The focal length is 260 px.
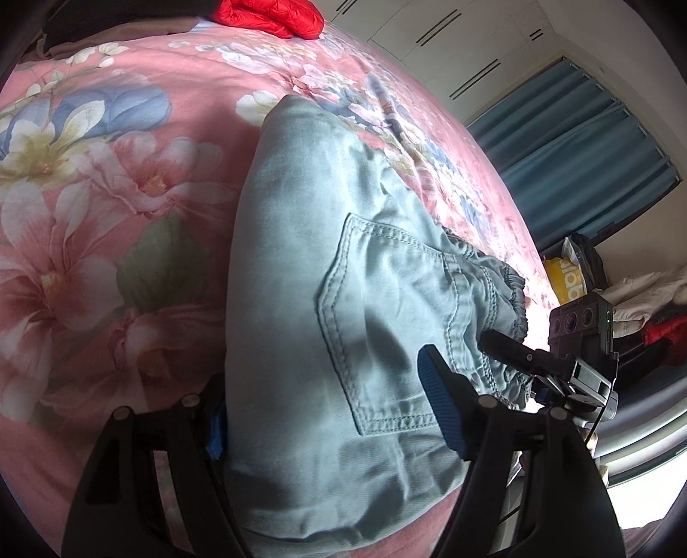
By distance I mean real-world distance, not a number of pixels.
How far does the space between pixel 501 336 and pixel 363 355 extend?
112 millimetres

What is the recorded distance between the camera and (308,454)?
0.236ft

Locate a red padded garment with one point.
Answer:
(271,17)

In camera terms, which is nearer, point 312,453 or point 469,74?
point 312,453

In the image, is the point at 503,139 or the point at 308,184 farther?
the point at 503,139

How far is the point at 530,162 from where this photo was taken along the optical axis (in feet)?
5.869

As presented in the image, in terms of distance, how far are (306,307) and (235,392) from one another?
38 millimetres

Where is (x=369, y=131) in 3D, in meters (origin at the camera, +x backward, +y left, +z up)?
(-0.285, -0.031, 0.182)

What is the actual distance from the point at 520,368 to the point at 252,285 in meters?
0.171

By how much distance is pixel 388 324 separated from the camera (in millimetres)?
118

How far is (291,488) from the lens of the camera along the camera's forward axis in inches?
2.49

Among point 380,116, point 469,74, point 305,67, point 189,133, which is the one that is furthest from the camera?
point 469,74

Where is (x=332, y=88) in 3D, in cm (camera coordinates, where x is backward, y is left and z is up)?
(-28.8, 1.7, 26.1)

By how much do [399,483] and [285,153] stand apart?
0.504ft

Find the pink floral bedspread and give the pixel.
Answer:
[107,193]

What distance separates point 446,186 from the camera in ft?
1.152

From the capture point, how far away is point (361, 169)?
137mm

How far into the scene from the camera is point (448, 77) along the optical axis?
6.282 feet

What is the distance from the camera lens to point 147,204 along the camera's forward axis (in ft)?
0.299
